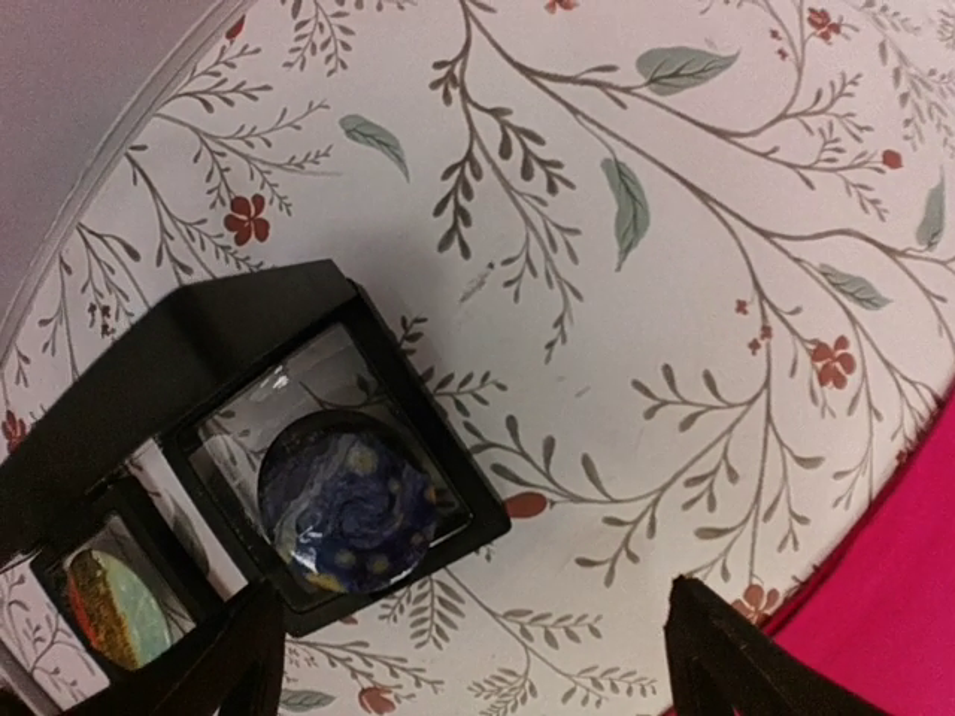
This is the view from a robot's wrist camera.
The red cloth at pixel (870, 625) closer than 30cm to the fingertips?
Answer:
Yes.
